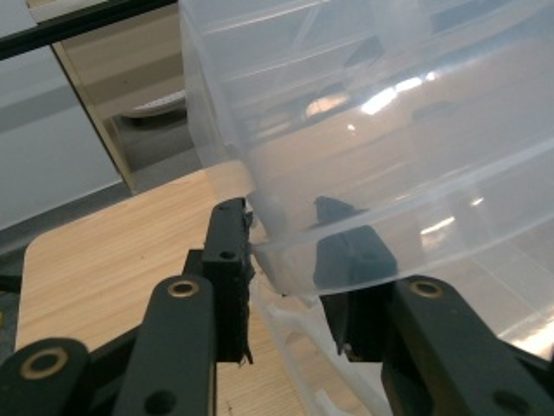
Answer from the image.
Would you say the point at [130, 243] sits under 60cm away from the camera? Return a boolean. True
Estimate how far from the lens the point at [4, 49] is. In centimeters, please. 79.5cm
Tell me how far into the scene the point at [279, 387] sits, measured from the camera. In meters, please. 0.278m
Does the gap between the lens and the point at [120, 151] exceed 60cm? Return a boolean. True
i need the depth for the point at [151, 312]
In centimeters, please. 6.3cm
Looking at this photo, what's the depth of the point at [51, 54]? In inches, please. 43.5in
